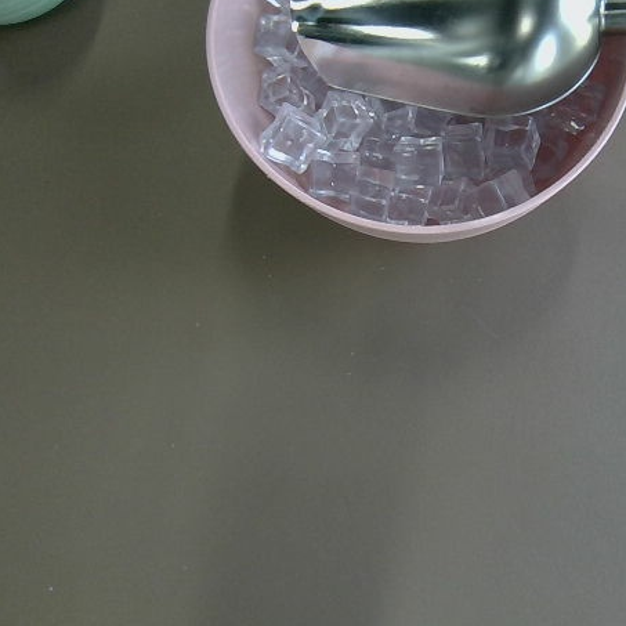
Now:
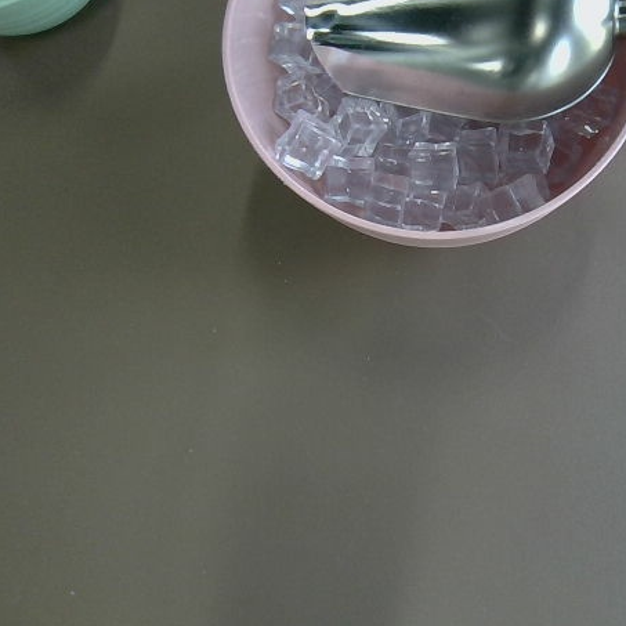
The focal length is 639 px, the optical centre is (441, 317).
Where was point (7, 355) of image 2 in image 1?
out of view
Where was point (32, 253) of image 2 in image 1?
out of view
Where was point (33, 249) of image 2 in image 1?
out of view
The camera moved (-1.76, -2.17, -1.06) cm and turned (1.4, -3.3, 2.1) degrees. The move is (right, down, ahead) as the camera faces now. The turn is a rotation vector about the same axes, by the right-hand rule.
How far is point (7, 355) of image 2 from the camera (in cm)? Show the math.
Match in image 1: out of view, so can't triangulate
Estimated depth ≈ 39.5 cm
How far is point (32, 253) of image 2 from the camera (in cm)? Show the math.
Match in image 1: out of view, so can't triangulate
Estimated depth ≈ 40.9 cm
